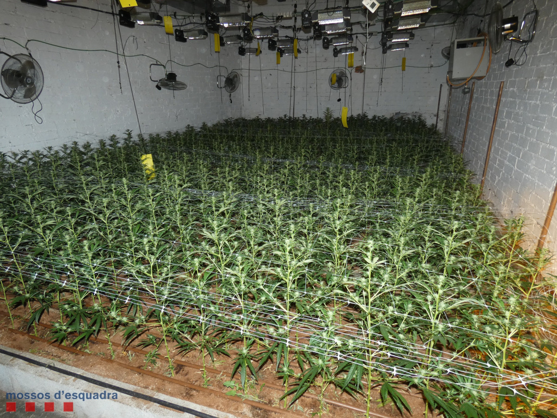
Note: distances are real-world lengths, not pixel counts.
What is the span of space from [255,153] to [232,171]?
1.42 metres

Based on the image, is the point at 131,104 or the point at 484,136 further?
the point at 131,104

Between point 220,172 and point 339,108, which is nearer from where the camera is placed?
point 220,172

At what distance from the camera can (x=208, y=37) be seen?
35.1 ft

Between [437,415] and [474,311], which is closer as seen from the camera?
[437,415]

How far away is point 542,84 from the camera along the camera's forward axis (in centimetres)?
354

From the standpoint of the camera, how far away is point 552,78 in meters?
3.32

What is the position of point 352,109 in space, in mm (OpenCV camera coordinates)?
(2822, -3819, 12453)

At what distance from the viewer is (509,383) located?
187 centimetres

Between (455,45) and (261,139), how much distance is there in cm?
420

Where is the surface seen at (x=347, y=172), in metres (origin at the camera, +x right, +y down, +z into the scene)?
(1.06, -0.56, 5.00)

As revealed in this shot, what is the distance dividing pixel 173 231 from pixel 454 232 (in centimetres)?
275

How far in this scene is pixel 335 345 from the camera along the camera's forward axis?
1.75m

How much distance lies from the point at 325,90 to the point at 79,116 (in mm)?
8857

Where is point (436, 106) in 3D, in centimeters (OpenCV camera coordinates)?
(563, -366, 1156)

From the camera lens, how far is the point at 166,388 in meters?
2.07

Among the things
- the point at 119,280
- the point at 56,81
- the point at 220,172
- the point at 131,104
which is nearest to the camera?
the point at 119,280

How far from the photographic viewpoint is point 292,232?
2352mm

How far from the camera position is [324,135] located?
801 centimetres

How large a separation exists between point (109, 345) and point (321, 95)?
11.9m

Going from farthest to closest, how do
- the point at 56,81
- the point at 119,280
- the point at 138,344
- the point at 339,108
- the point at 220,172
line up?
the point at 339,108
the point at 56,81
the point at 220,172
the point at 119,280
the point at 138,344

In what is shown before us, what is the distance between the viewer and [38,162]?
185 inches

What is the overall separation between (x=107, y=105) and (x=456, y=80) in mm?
7262
